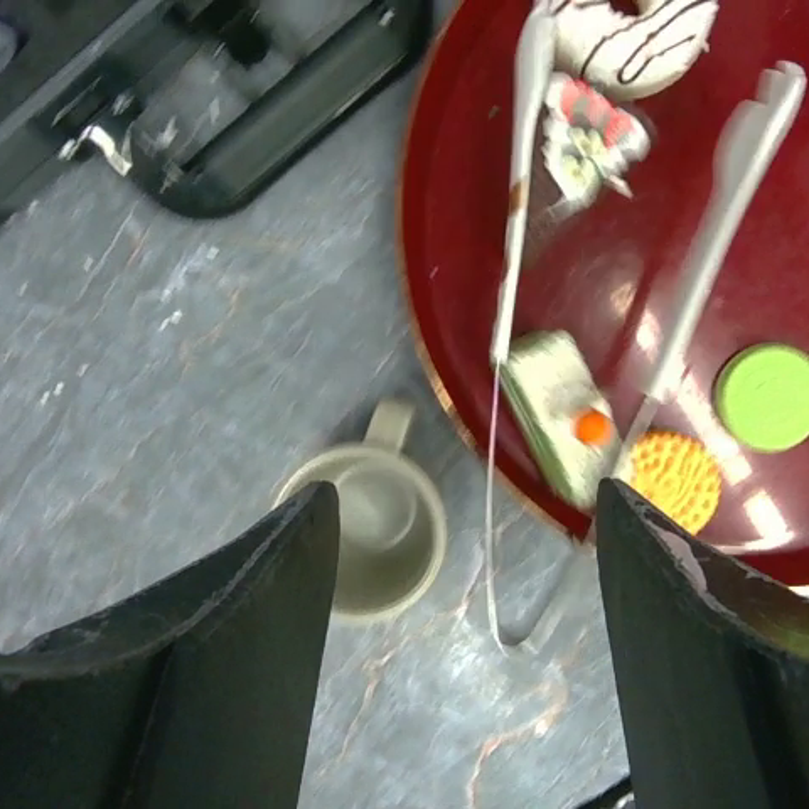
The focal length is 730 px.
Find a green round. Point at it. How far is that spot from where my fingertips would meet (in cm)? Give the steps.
Where the fingertips would meet: pixel (463, 498), depth ≈ 14.9 cm
Green round: pixel (772, 391), depth ≈ 30.5 cm
Ahead = object depth − fingertip depth = 30.5 − 14.9 = 15.6 cm
Right of the fingertips ≈ 12.7 cm
Down from the fingertips ≈ -2.5 cm
Total distance = √(ahead² + right² + down²) = √(15.6² + 12.7² + (-2.5)²) = 20.3 cm
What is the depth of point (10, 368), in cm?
31.3
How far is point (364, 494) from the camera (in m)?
0.312
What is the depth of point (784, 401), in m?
0.305
